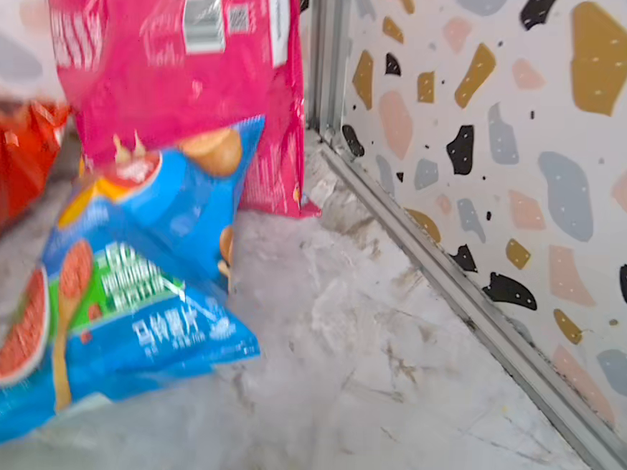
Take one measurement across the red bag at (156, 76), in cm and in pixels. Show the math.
Physical size: about 19.5 cm
Edges: (62, 84), (302, 66)
Size in pixels = sqrt((302 - 62)^2 + (84 - 66)^2) = 241 px
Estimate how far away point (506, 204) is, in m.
0.384
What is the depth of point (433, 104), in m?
0.428
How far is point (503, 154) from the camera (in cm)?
37.3
